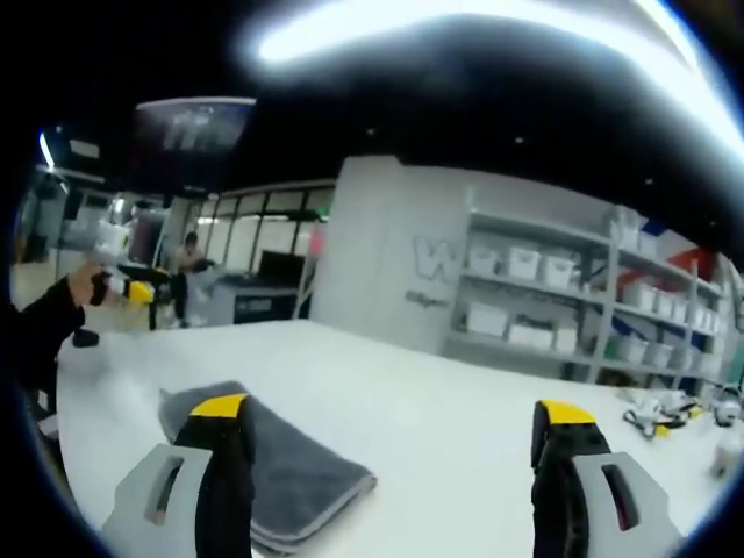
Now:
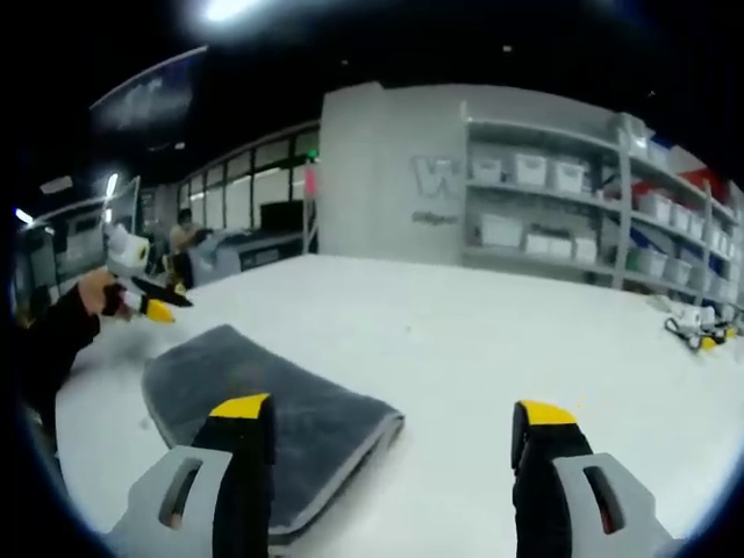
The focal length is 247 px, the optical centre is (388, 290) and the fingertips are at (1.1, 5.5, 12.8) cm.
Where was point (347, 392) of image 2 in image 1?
[336, 456]
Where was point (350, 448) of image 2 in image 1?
[336, 493]
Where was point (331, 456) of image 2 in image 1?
[324, 496]
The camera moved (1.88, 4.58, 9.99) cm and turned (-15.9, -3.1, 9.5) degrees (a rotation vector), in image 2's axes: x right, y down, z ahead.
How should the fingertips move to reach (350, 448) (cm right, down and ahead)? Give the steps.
Match in image 1: (336, 493)
Lens distortion: too large to triangulate
Depth ≈ 16.4 cm
Right of the camera ≈ -3.0 cm
Down from the camera ≈ 12.4 cm
From the fingertips = (right, down, depth) - fingertips = (-3.0, 12.4, 16.4) - (1.1, 5.5, 12.8) = (-4.1, 6.9, 3.6) cm
Between the fingers? no
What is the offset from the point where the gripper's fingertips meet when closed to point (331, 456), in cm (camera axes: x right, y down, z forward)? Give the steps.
Match in image 1: (324, 496)
Lens distortion: too large to triangulate
Depth ≈ 15.4 cm
Right of the camera ≈ -4.3 cm
Down from the camera ≈ 12.7 cm
From the fingertips = (right, down, depth) - fingertips = (-4.3, 12.7, 15.4) - (1.1, 5.5, 12.8) = (-5.4, 7.2, 2.6) cm
Between the fingers? no
